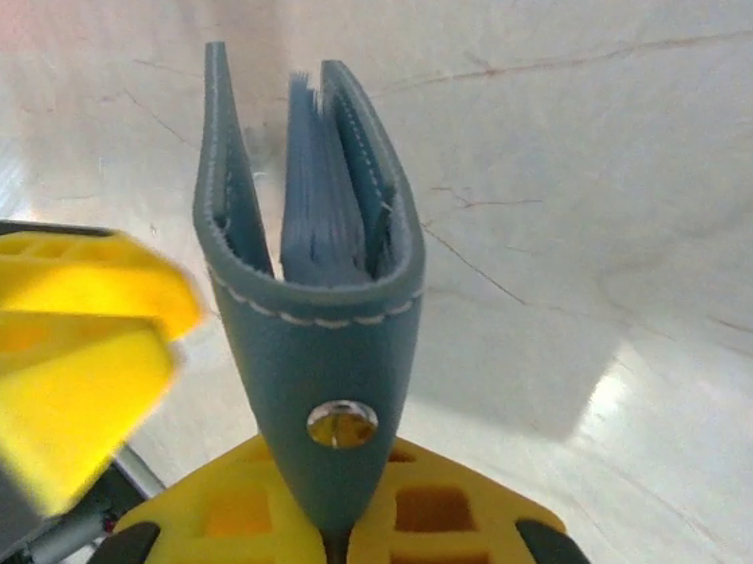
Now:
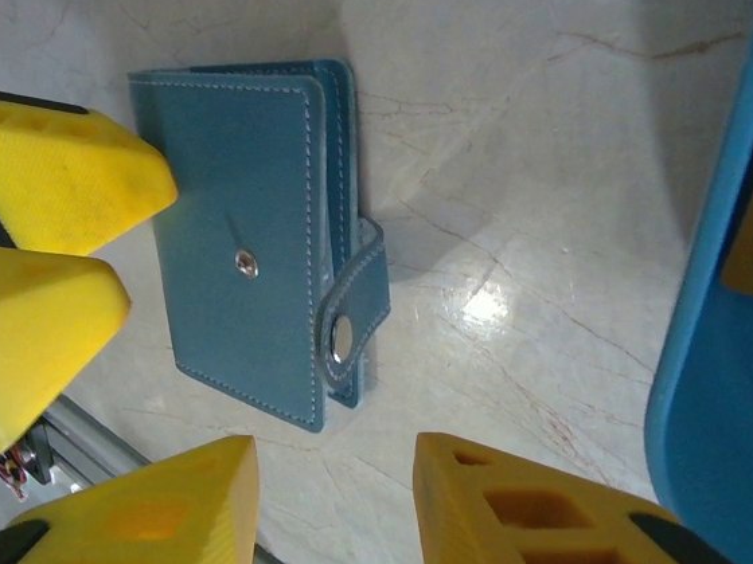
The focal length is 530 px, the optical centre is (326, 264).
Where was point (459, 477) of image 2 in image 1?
on the gripper
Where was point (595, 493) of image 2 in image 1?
on the gripper
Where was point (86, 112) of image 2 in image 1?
moved
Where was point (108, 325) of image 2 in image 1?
moved
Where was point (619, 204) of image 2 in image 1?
out of view
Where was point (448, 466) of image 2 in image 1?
on the gripper
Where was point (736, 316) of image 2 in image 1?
out of view
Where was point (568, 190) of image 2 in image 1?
out of view
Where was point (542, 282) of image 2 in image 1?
out of view
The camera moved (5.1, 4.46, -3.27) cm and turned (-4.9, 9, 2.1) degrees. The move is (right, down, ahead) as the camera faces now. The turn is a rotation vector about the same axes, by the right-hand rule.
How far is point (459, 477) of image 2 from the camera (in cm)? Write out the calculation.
Same point in image 1: it moves with the camera, so can't triangulate
Depth: about 7.3 cm
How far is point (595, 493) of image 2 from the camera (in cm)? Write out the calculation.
Same point in image 1: it moves with the camera, so can't triangulate
Depth: about 6.8 cm
